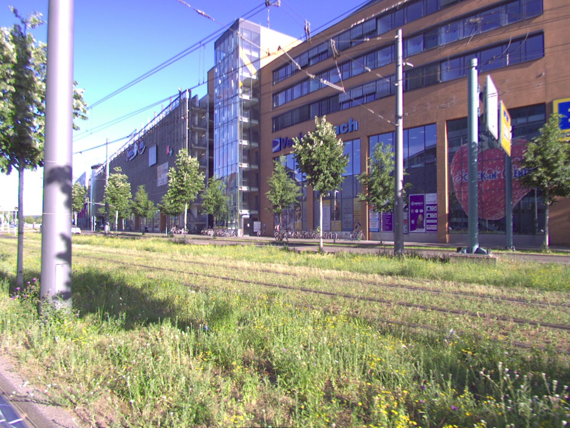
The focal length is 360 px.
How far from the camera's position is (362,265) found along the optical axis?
13.5m

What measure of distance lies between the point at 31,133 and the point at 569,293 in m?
12.7

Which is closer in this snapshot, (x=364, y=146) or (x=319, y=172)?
(x=319, y=172)

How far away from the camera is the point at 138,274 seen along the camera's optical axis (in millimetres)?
11713

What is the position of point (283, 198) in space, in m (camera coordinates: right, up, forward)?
(-0.16, 1.43, 33.61)

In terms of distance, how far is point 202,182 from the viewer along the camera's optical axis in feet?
81.8

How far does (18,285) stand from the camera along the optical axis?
7.26 meters

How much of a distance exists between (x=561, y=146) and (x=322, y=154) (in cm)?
1586

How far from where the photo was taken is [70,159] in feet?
16.0

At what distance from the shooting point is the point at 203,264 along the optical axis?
576 inches

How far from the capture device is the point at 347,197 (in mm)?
38487

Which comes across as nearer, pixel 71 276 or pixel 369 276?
pixel 71 276

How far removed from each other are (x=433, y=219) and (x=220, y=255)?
22028mm

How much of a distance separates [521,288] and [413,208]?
81.9 feet

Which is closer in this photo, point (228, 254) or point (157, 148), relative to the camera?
point (228, 254)

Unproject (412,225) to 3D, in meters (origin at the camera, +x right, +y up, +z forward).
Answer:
(11.77, -1.03, 33.50)

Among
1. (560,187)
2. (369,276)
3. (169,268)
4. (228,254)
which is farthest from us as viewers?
(560,187)

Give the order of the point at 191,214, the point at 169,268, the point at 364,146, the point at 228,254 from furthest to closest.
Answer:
the point at 191,214, the point at 364,146, the point at 228,254, the point at 169,268

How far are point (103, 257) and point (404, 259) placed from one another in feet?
47.1

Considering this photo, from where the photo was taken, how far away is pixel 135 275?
38.4 ft

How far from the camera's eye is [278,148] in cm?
4654

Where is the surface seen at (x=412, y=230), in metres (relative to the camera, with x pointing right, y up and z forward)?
(11.78, -1.46, 33.51)

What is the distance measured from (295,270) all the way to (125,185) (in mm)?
24544
